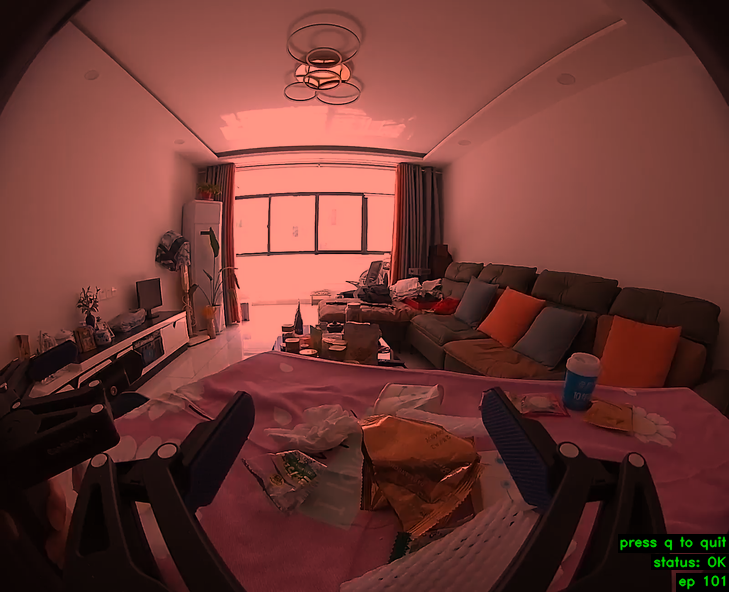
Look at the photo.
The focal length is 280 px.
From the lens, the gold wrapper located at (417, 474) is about 0.17 m away.
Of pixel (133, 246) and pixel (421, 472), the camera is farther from pixel (133, 246).
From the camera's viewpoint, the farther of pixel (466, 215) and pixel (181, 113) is pixel (466, 215).
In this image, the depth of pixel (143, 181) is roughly 1.87 m.
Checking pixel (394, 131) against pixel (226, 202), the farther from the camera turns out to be pixel (226, 202).
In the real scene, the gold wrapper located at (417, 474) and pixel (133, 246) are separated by 2.91 m, point to point.
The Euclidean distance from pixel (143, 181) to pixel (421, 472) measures 3.17 m.
